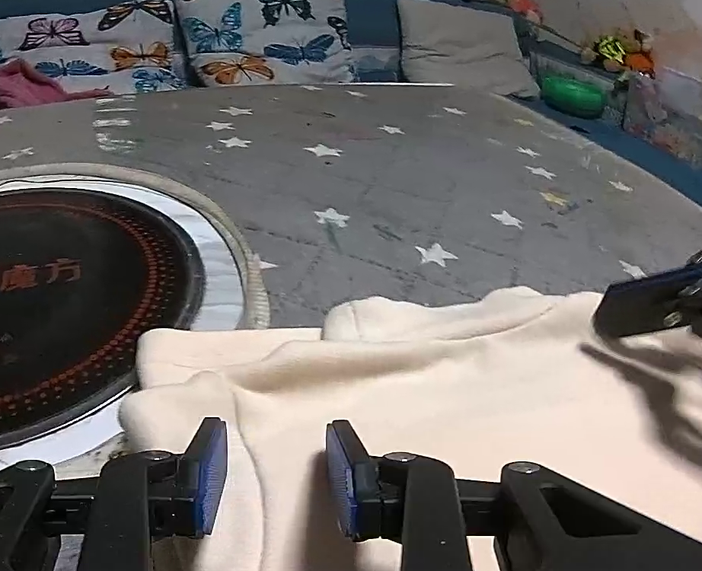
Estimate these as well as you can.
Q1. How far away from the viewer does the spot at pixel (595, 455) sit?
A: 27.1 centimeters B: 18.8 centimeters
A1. B

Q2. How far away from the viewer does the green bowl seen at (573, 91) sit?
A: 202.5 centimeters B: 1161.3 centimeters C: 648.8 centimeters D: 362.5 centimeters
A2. A

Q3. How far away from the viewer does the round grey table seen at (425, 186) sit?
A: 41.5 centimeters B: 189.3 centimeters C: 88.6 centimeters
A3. A

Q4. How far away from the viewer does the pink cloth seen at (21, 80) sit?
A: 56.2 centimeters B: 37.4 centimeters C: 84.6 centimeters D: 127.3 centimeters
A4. D

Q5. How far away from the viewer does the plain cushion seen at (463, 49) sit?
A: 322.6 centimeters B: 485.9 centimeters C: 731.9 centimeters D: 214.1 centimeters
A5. D

